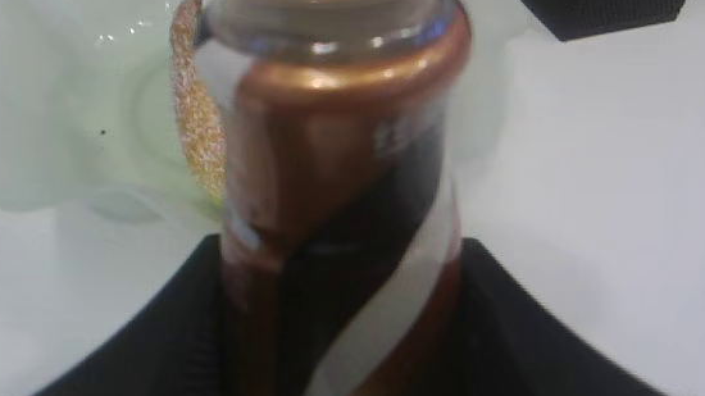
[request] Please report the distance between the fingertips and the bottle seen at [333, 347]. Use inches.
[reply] 1.1 inches.
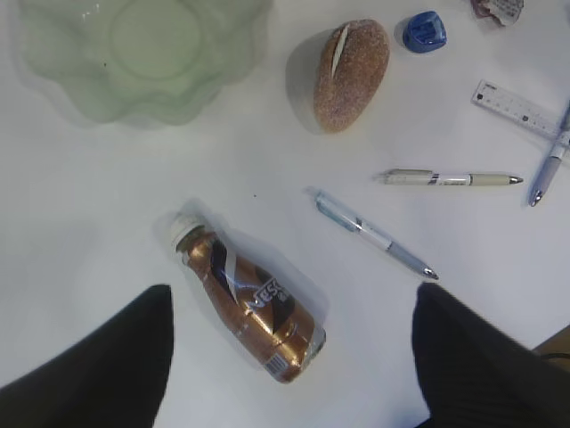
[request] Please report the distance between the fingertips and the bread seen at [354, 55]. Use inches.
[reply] 12.4 inches.
